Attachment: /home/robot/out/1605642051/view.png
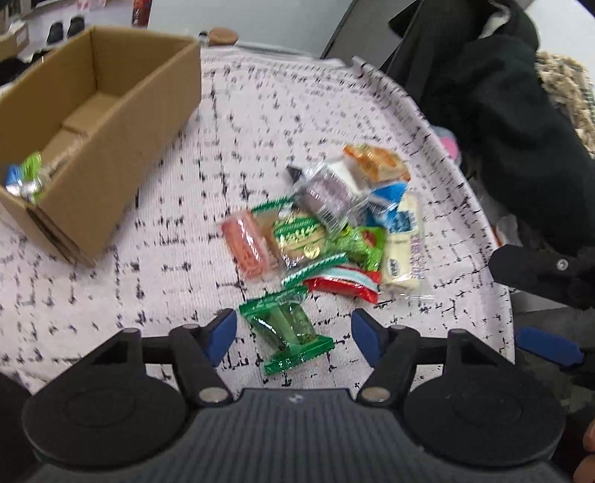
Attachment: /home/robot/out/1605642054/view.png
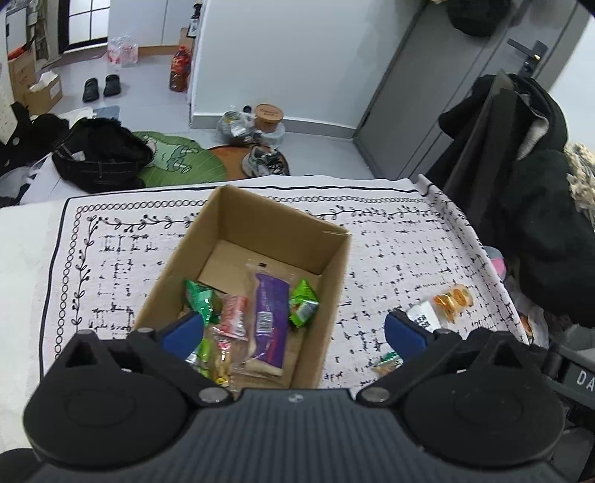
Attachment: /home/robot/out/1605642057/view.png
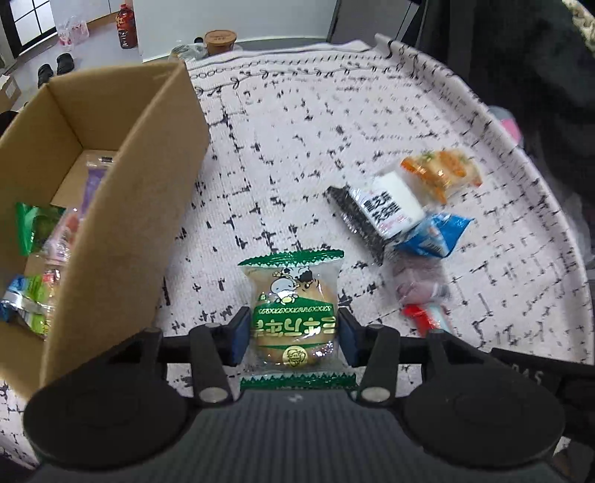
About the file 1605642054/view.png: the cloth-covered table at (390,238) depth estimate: 0.438 metres.
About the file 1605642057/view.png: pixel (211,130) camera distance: 0.240 metres.
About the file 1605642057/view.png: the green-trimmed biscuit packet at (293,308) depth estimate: 0.129 metres.
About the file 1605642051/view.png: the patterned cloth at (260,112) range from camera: 0.307 metres.
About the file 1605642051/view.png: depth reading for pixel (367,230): 0.259 metres.
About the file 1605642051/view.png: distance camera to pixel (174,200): 0.229 metres.
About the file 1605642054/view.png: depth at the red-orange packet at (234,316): 0.278 metres.
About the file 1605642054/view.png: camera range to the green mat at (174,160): 1.049 metres.
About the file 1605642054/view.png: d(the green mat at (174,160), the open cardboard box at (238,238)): 0.896 metres.
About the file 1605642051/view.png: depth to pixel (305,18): 1.027 metres.
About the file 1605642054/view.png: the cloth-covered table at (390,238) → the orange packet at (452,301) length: 0.146 metres.
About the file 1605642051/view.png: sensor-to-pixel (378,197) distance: 0.255 metres.
